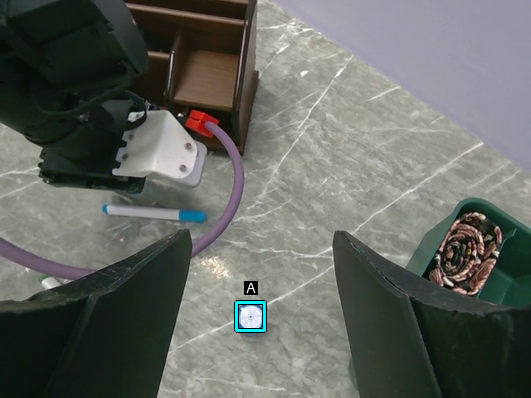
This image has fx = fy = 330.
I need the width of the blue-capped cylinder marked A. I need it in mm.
27 mm.
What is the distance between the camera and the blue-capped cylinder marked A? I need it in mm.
298 mm.
